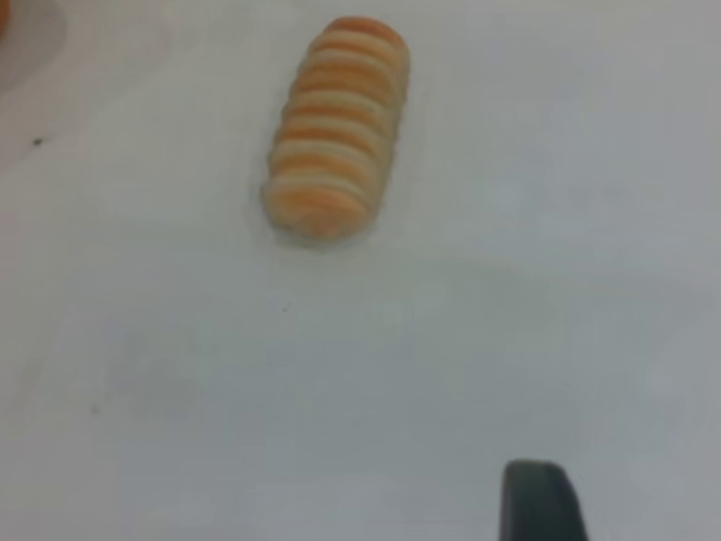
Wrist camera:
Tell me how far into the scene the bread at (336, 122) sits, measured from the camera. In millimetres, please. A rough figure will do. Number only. 504
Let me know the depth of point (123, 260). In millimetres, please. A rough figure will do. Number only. 498
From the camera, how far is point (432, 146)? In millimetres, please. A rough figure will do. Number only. 545
